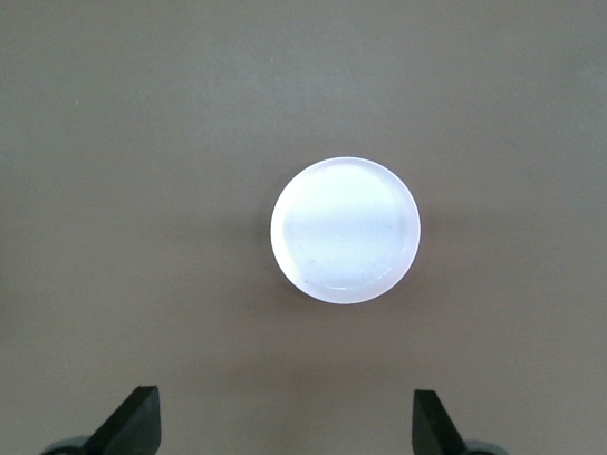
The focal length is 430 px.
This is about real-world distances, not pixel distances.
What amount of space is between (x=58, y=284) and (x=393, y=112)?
0.48 meters

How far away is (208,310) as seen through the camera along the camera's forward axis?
573 mm

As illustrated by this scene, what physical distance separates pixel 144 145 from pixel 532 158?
1.572 ft

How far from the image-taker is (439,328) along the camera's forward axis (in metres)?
0.57

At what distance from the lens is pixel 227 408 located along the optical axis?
0.60 metres

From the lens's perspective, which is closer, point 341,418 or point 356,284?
point 356,284

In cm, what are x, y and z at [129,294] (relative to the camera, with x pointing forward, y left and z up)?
(57.2, 22.8, -8.9)

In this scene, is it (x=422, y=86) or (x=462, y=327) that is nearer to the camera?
(x=422, y=86)

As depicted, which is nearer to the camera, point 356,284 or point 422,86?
point 422,86

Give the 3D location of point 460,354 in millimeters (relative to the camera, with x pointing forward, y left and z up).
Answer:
(574, -214, -173)

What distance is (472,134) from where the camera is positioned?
52.4cm

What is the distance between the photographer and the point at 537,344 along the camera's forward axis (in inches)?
22.38

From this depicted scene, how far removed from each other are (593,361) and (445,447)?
59.9 cm

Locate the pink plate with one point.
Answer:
[345, 230]

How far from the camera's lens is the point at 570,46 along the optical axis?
50.3 centimetres

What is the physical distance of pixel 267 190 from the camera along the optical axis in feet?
1.78

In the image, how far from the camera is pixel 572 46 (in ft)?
1.65

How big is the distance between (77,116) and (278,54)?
10.01 inches
